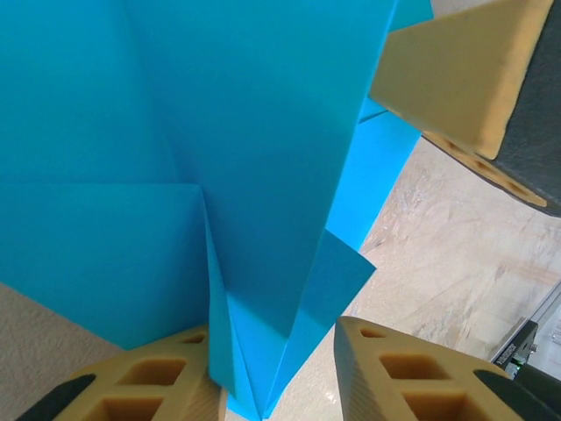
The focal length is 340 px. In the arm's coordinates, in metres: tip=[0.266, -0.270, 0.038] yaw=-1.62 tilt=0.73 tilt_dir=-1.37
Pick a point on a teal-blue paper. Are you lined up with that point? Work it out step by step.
Teal-blue paper: pixel (138, 103)
Going straight down, the gripper lands at: (279, 333)
Offset right in the picture: about -0.024 m
Offset up in the picture: about 0.060 m
Picture right, in the arm's axes = (cos(yaw), sin(yaw)) = (cos(-1.62), sin(-1.62)) = (-0.049, -0.999)
Picture up, in the arm's axes = (-sin(yaw), cos(yaw)) = (0.999, -0.049)
Move = offset right * picture right + offset up * picture up = -0.024 * (-0.049, -0.999) + 0.060 * (0.999, -0.049) = (0.061, 0.021) m
Goal = tip + move = (0.266, -0.270) + (0.061, 0.021) = (0.327, -0.249) m
Distance to move = sqrt(0.061^2 + 0.021^2) = 0.065 m
Lined up (within 0.02 m)? 0.065 >= 0.02, so no
